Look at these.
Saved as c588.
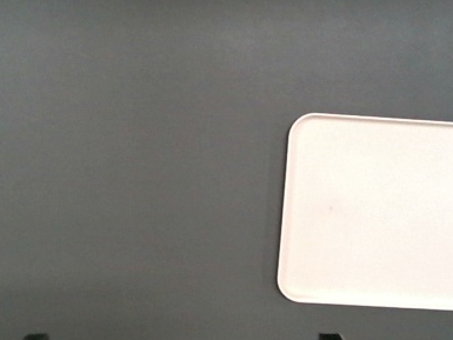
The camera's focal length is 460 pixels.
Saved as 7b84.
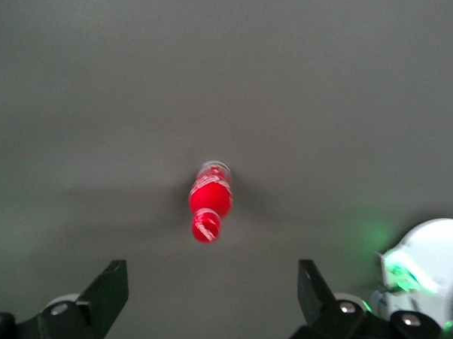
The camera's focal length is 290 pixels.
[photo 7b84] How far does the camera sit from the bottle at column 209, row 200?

33.3 cm.

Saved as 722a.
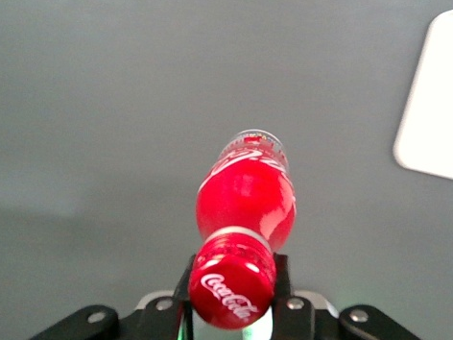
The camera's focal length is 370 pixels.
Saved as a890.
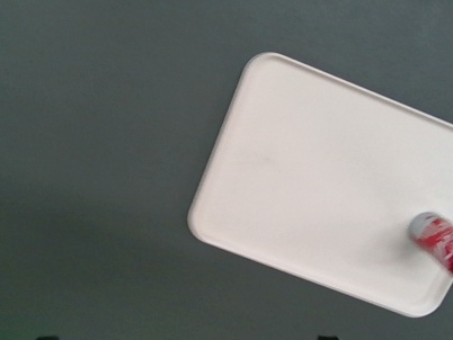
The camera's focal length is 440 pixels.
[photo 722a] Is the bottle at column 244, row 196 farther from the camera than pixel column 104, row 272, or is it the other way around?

Pixel column 104, row 272.

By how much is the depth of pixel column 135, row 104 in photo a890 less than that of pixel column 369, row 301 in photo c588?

8.7 cm.

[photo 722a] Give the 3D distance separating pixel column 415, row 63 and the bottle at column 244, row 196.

53.3 cm.

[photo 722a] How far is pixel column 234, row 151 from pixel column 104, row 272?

57.7 cm.

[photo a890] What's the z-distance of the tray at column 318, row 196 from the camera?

57.9 cm.

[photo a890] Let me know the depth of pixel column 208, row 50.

54.2 cm.

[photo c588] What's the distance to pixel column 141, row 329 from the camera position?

63.2 cm.

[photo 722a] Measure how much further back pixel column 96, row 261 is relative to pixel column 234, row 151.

49.0 cm.

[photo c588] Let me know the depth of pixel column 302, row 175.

61.9 cm.

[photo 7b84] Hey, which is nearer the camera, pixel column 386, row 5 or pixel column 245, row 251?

Pixel column 386, row 5.

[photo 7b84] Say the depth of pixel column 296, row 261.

48.8 cm.

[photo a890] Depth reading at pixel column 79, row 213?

57.9 cm.

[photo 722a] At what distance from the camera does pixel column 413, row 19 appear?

54.7 cm.

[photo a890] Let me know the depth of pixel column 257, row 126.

55.9 cm.

